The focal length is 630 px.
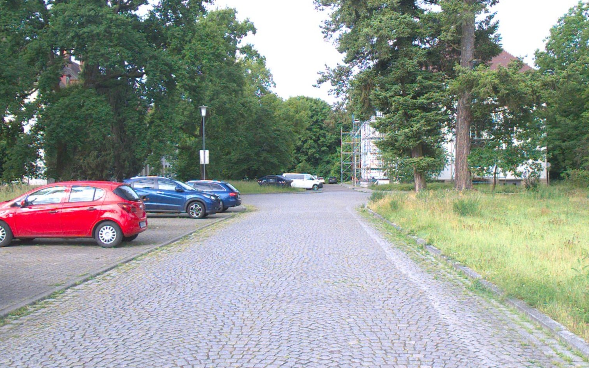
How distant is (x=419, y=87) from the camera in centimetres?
3610

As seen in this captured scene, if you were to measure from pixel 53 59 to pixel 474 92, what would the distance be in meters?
32.2

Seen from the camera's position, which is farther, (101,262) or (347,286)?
(101,262)

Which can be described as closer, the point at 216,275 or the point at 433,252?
the point at 216,275

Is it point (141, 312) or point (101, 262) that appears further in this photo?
point (101, 262)

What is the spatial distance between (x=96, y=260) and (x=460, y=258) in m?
6.88

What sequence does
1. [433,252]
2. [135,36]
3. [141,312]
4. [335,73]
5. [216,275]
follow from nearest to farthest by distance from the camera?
[141,312], [216,275], [433,252], [335,73], [135,36]

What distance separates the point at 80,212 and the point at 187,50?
1240 inches

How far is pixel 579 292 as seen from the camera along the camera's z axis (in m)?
6.71

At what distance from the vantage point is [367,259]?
11.5m

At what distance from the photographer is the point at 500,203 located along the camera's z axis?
23.5 meters

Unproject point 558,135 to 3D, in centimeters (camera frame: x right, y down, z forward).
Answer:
(2477, -431, 5793)

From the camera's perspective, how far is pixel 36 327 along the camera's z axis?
6903mm

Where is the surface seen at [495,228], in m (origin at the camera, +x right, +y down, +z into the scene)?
(4.88, 1.05, 15.11)

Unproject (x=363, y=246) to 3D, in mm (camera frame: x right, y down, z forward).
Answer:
(1497, 1288, 13664)

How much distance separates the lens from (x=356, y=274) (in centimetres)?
975

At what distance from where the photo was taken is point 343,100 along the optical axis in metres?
41.2

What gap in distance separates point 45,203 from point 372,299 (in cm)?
1002

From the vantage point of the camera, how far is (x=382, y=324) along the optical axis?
21.1ft

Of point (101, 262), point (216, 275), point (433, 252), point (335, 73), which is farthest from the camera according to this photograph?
point (335, 73)

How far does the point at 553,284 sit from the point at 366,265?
3839mm

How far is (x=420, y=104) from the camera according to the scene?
36409 mm

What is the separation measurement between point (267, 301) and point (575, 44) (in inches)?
2408
